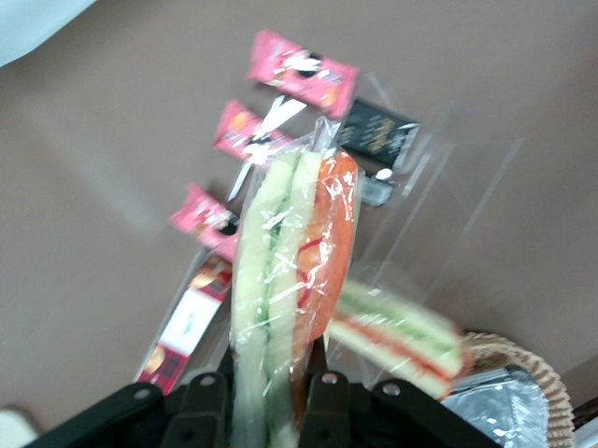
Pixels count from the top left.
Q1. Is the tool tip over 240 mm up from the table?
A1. yes

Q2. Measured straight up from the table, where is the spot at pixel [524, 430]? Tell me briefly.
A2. Its height is 66 mm.

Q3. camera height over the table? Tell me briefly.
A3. It's 490 mm up.

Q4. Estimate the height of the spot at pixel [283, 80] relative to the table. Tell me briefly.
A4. Its height is 64 mm.

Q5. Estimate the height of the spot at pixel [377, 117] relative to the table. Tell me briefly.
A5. Its height is 116 mm.

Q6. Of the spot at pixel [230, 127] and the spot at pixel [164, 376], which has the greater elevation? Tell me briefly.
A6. The spot at pixel [164, 376] is higher.

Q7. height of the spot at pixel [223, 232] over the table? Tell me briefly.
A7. It's 62 mm up.

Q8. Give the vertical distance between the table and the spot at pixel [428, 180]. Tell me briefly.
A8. Its height is 0 mm.

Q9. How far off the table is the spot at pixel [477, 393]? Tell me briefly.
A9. It's 60 mm up.

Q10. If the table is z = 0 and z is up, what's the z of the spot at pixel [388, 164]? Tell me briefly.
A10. It's 114 mm up.

